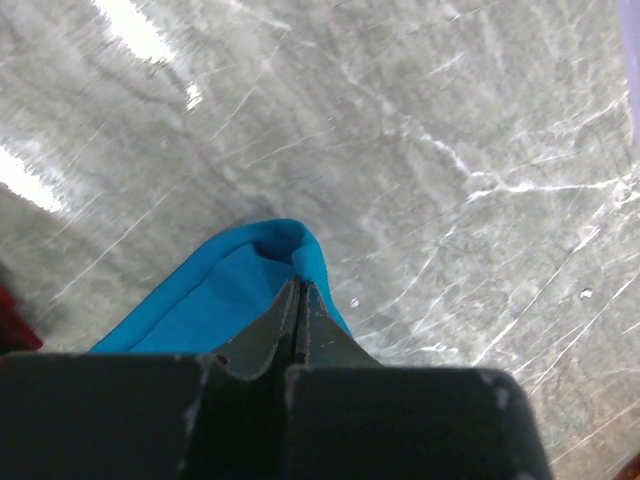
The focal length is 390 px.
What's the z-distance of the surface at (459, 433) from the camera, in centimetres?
About 3.0 centimetres.
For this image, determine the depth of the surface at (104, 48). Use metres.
About 0.175 metres.
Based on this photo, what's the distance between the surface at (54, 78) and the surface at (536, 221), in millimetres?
About 333 millimetres.
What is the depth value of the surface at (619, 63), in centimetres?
About 29.0 centimetres.
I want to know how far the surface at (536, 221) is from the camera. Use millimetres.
About 317 millimetres.
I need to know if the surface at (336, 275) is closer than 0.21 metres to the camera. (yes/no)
No.
